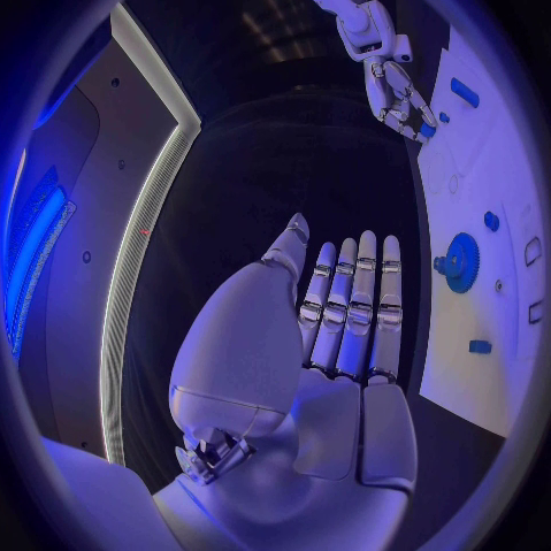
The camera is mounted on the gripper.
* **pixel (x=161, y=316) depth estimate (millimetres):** 772
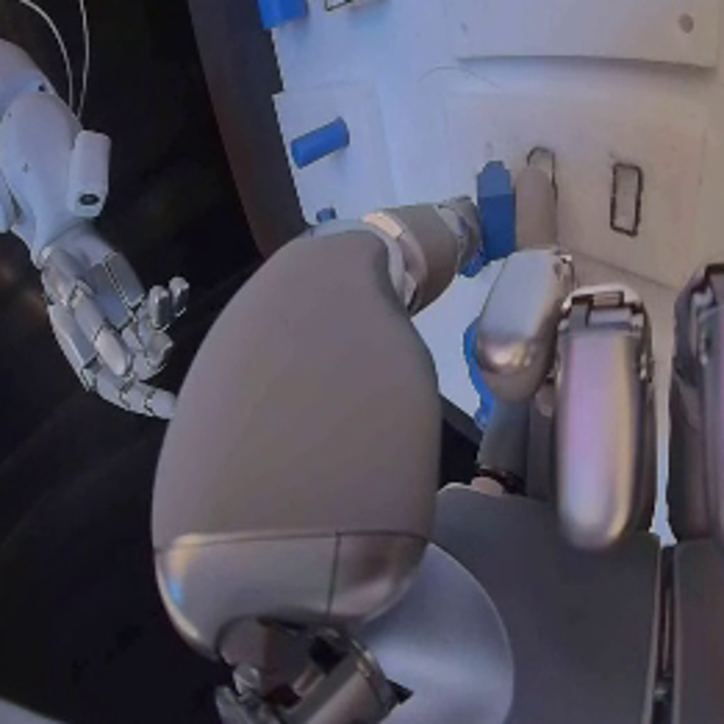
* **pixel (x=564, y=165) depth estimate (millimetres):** 126
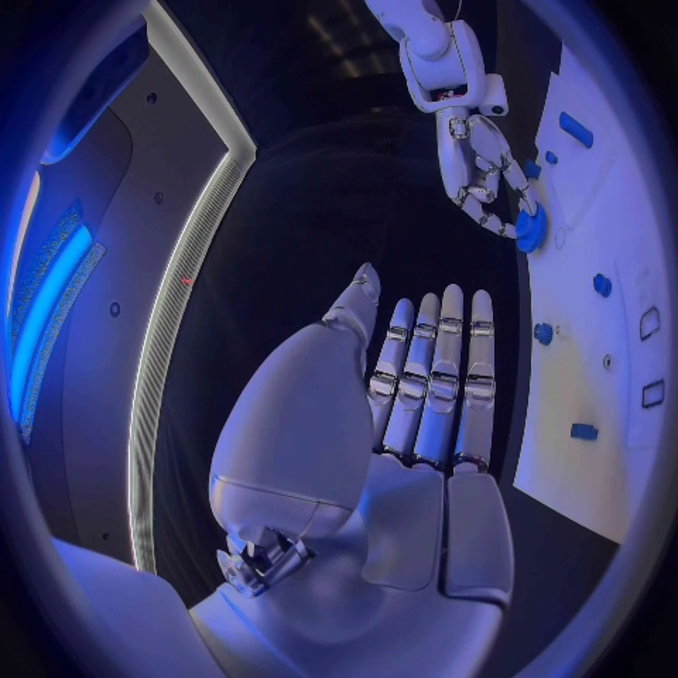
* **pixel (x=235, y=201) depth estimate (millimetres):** 1208
